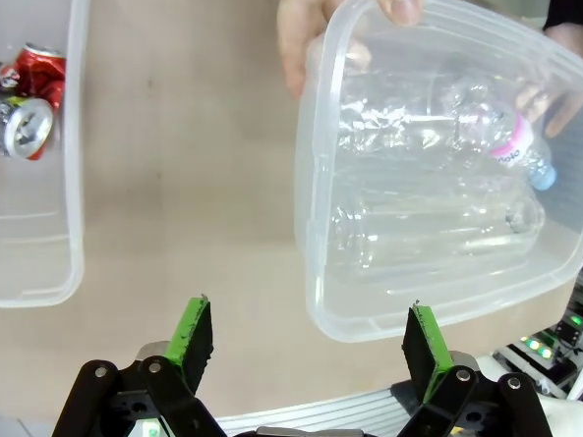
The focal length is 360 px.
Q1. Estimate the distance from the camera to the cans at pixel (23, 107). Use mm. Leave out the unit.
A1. 210

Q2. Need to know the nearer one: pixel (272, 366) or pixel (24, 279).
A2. pixel (24, 279)

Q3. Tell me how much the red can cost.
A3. The photo can't show its price.

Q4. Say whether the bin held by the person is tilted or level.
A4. Tilted

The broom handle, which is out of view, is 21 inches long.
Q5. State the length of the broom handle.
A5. 21 inches

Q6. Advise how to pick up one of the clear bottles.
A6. Grip it gently around the middle.

